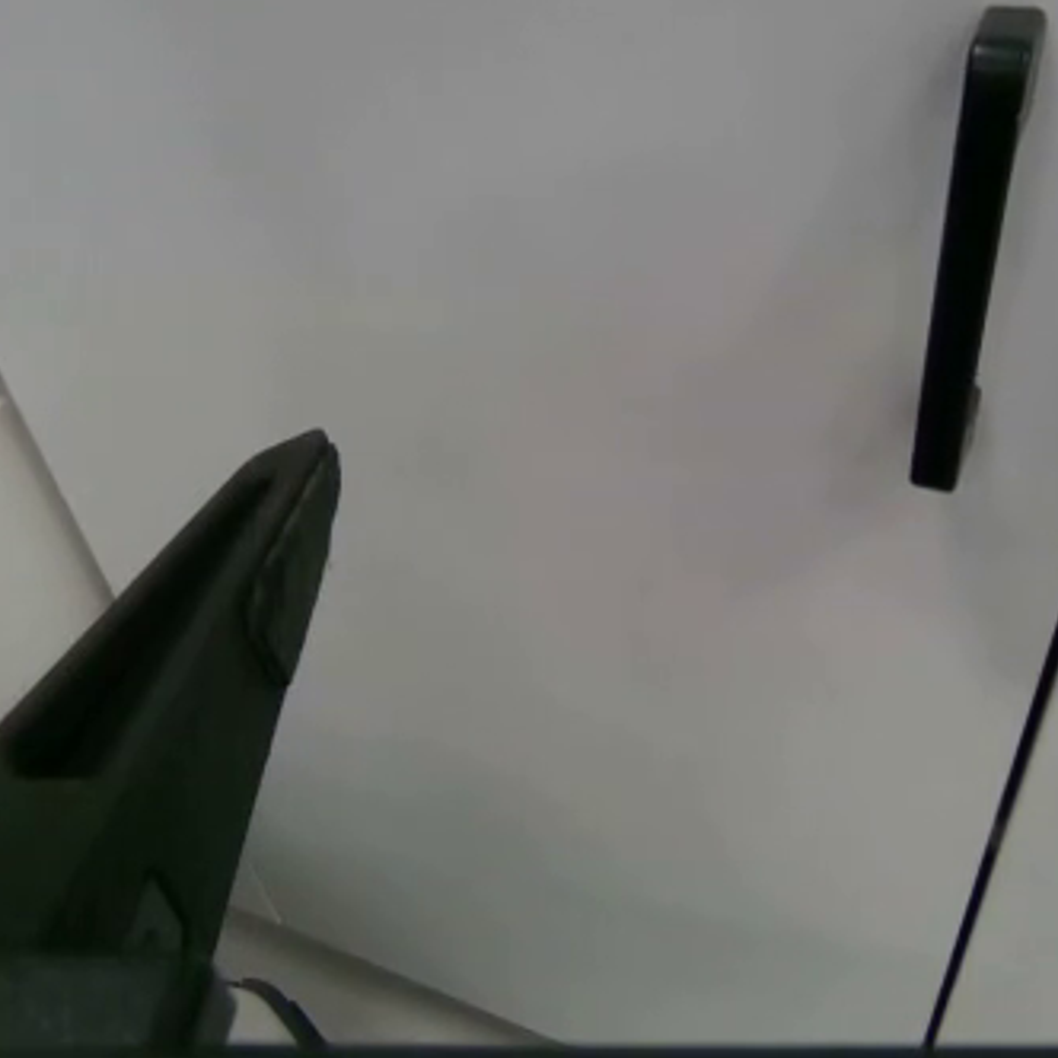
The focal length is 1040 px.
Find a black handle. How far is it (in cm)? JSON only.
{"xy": [1002, 65], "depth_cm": 17.7}
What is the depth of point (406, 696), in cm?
43.1
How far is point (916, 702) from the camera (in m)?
0.317
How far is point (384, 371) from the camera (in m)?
0.317
